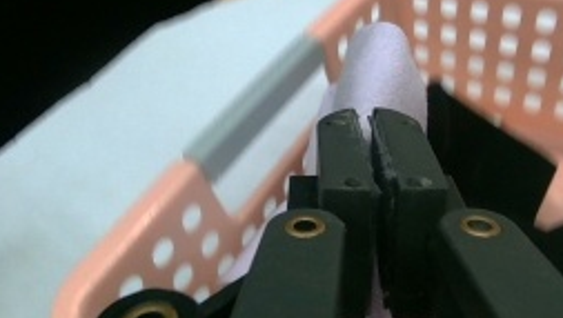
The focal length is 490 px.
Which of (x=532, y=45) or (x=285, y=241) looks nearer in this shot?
(x=285, y=241)

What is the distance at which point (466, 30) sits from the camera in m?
0.224

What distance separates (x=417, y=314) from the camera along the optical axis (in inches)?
3.22

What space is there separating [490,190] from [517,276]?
0.149 meters

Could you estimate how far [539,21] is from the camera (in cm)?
19.9

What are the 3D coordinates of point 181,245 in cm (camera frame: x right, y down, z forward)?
(-3.4, 3.0, 17.3)

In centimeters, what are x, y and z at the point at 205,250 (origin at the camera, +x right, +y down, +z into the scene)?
(-2.8, 3.4, 18.8)

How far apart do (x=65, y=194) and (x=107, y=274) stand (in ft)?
0.572

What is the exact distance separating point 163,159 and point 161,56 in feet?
0.392

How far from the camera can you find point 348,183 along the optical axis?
0.265 feet

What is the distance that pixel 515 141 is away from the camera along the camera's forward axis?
0.196m

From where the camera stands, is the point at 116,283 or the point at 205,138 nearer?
the point at 116,283

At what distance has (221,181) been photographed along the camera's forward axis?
284 mm

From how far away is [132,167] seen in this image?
31.0 cm

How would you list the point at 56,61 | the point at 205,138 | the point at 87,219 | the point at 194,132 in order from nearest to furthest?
the point at 205,138
the point at 87,219
the point at 194,132
the point at 56,61

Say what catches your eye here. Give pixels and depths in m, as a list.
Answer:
- black cloth (490, 154): 0.196 m

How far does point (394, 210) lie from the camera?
0.077 metres

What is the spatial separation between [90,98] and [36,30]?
0.720m
